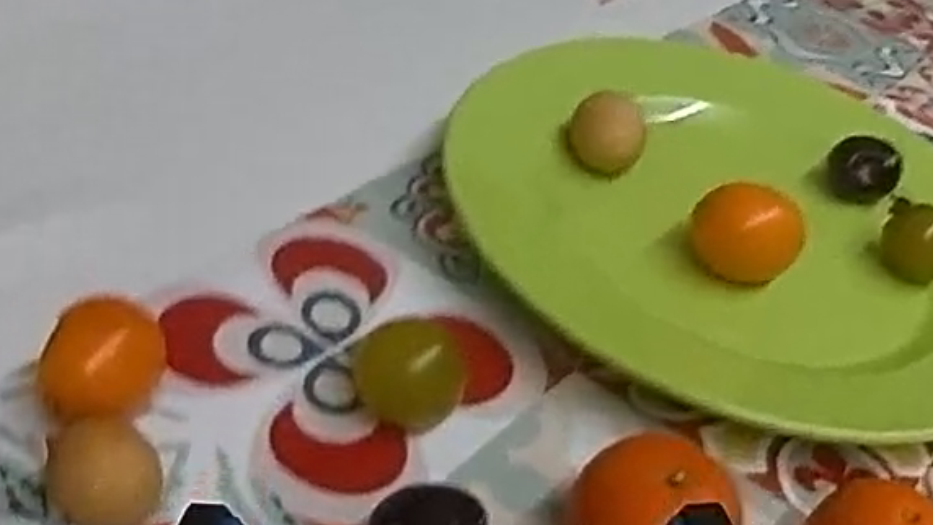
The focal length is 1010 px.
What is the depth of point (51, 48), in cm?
38.9
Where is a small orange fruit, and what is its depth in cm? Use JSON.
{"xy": [742, 232], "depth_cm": 31.1}
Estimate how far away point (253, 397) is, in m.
0.260
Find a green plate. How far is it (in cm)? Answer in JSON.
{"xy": [842, 351], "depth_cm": 30.2}
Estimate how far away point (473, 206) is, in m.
0.306
